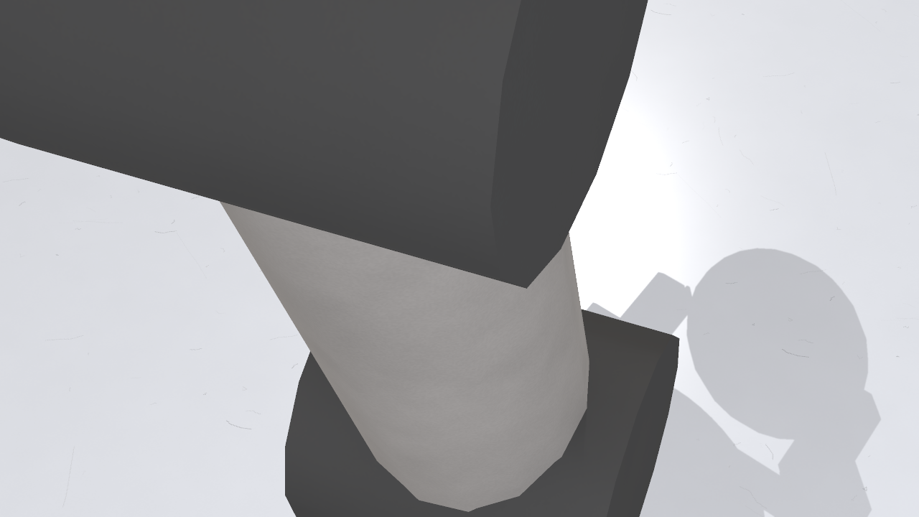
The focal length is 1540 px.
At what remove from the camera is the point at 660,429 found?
0.512m

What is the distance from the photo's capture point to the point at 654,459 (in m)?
0.519

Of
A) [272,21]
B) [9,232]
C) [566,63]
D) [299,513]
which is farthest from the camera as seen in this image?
[9,232]

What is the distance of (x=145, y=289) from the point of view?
2.459 ft

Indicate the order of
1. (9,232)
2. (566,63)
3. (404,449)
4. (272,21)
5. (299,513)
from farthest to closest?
(9,232) → (299,513) → (404,449) → (566,63) → (272,21)

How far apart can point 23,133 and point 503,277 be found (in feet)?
0.278

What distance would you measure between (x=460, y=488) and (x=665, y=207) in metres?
0.379

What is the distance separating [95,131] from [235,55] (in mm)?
36

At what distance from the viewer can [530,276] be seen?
258mm

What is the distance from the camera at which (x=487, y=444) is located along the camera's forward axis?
0.401 meters

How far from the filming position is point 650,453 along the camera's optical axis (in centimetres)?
50.3

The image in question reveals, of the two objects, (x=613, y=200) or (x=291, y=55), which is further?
(x=613, y=200)

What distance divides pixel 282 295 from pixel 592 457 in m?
0.136

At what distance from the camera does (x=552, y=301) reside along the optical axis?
36.0 cm

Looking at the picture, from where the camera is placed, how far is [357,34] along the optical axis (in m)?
0.214

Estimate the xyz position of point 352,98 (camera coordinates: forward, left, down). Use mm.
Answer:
(219, 15, -23)

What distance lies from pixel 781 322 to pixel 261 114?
539 mm

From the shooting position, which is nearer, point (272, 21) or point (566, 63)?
point (272, 21)

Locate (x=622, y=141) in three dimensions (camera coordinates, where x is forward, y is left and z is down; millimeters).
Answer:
(818, -86, -62)

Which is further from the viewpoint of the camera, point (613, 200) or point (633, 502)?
point (613, 200)

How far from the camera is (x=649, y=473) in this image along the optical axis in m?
0.515

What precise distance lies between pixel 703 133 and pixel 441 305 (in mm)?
528

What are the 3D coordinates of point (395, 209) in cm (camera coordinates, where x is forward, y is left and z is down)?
(23.2, 1.0, -0.7)
